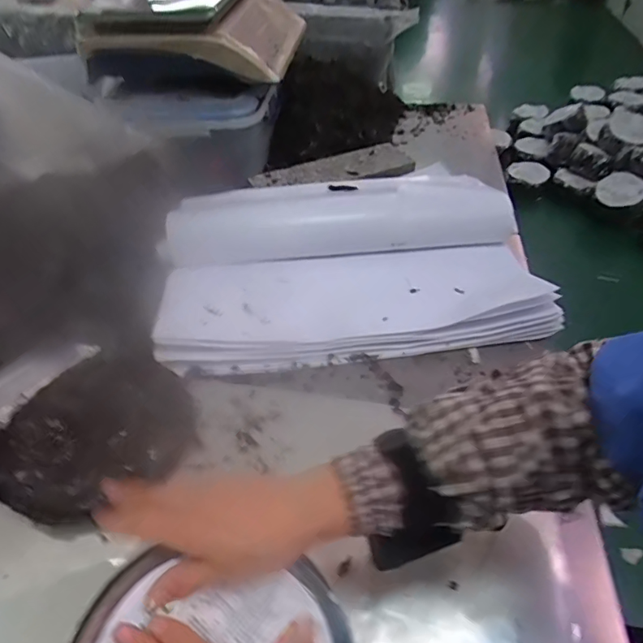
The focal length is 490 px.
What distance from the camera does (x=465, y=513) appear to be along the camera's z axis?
1.067 ft

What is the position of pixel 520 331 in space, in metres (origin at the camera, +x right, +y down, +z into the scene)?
(0.253, 0.013, 0.619)

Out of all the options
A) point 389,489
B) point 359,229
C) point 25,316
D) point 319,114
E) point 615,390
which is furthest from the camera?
point 319,114

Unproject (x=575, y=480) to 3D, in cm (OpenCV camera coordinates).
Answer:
(16.6, 10.4, 31.9)

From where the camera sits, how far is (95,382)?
561 mm

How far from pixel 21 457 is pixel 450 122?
1.03m

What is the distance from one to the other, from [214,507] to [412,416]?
0.16m

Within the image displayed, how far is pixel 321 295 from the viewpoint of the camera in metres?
0.65

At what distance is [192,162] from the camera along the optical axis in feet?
2.65

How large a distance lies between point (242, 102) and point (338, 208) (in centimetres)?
25.2

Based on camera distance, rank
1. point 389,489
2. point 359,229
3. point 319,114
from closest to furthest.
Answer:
point 389,489 < point 359,229 < point 319,114

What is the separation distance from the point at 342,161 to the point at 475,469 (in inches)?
28.13

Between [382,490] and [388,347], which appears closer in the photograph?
[382,490]

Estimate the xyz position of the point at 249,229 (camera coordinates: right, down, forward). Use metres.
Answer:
(-0.106, -0.136, 0.719)

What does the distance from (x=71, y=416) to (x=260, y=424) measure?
203mm

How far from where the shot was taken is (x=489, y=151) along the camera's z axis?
1.04 meters

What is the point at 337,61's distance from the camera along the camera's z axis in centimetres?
110.0

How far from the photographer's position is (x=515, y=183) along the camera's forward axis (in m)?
2.04

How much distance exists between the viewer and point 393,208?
2.445 feet

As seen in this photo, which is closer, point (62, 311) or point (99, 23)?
point (62, 311)

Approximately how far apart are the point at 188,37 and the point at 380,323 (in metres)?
0.55

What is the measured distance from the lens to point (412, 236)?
743mm
